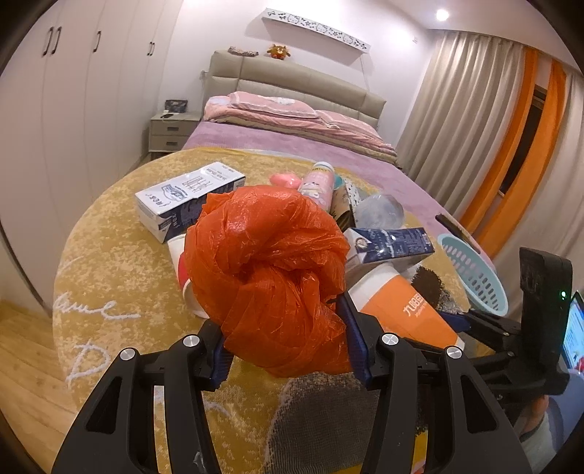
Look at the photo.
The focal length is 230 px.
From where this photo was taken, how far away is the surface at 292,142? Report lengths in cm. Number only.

136.5

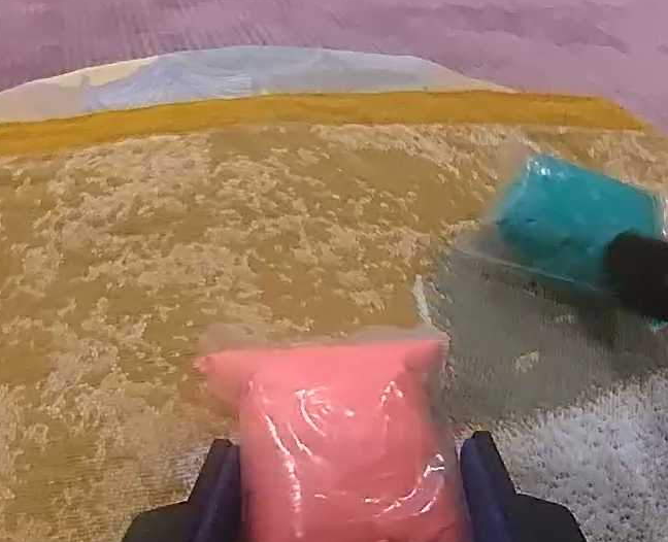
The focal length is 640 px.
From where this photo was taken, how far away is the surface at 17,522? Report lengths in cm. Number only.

11.3

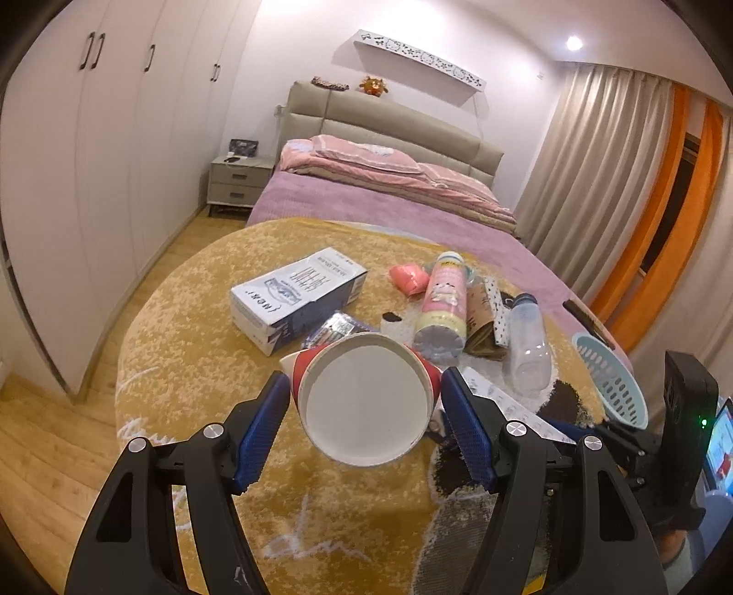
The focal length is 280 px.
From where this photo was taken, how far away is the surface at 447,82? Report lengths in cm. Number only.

182.9

